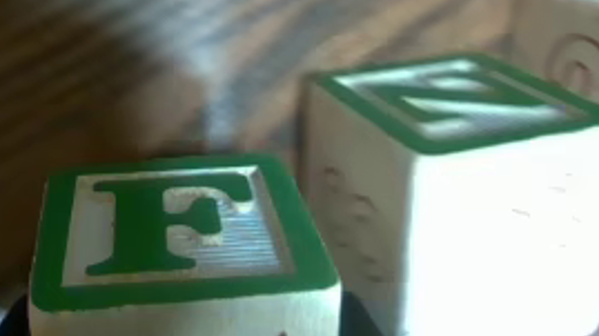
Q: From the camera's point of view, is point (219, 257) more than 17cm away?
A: no
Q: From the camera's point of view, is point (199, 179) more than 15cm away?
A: no
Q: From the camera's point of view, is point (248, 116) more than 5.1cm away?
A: yes
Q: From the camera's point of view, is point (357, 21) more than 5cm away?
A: yes
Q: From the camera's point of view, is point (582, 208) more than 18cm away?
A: no
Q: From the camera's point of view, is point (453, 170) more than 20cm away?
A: no
